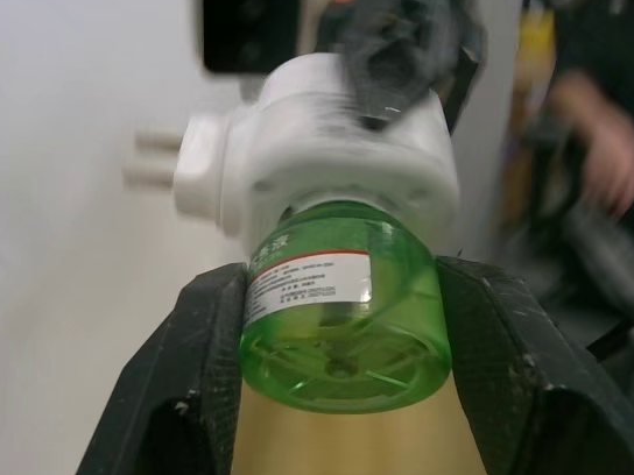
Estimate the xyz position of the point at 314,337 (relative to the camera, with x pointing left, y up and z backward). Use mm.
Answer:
(1, -17, -79)

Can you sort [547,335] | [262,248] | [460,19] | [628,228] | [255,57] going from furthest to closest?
[628,228] → [255,57] → [460,19] → [262,248] → [547,335]

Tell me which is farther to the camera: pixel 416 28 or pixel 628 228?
pixel 628 228

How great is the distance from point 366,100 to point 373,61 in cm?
1.3

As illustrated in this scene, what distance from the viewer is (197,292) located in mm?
81

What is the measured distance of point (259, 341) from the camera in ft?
0.265

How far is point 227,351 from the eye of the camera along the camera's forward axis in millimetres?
75

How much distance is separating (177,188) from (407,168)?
5.7 cm

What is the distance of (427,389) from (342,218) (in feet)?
0.125

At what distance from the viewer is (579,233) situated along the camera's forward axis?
0.966 metres

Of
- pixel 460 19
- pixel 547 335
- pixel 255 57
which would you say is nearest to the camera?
pixel 547 335

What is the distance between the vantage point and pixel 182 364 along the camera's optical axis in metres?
0.064

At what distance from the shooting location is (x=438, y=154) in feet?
0.346

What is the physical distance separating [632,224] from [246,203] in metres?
1.032

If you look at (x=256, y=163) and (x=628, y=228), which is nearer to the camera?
(x=256, y=163)

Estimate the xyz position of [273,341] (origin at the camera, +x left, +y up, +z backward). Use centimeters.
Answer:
(0.8, -1.8, -8.0)

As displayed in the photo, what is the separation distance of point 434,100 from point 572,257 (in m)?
1.008

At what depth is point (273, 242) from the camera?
0.091 meters

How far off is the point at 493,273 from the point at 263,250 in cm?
4.4

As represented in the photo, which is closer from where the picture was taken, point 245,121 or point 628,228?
point 245,121

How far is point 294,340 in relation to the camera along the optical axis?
80 mm

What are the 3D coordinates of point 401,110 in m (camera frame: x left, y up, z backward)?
(-0.019, 0.028, -0.104)

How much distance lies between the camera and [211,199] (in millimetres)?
115
